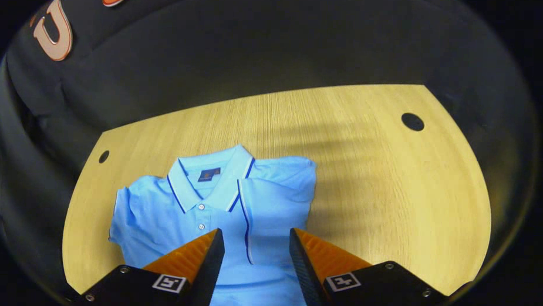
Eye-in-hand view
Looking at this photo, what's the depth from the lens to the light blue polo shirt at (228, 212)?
approximately 0.256 m
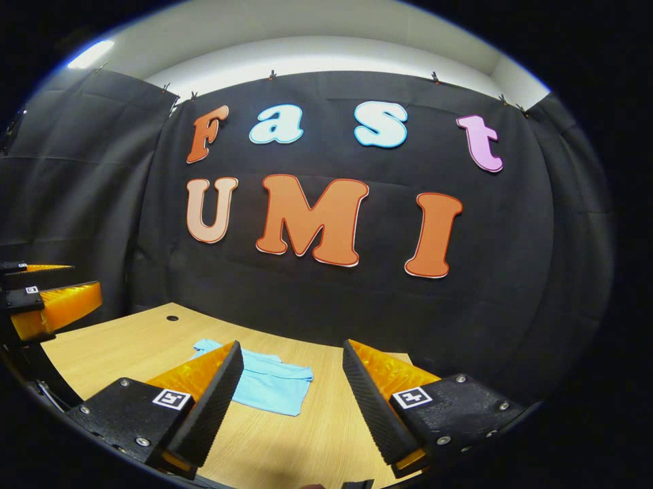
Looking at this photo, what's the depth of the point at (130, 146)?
approximately 0.597 m
